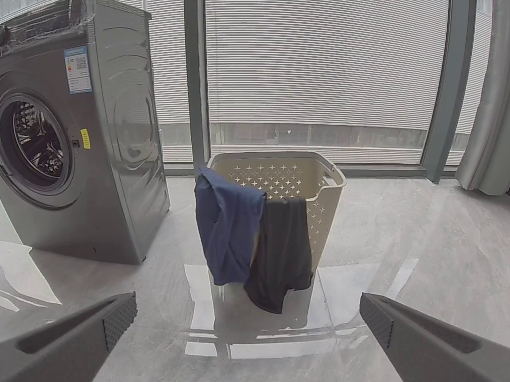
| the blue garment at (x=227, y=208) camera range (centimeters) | 55 |
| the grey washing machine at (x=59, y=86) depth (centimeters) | 50 |
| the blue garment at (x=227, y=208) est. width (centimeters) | 15 |
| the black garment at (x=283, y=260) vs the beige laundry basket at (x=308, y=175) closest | black garment |
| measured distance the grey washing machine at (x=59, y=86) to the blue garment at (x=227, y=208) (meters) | 0.52 |
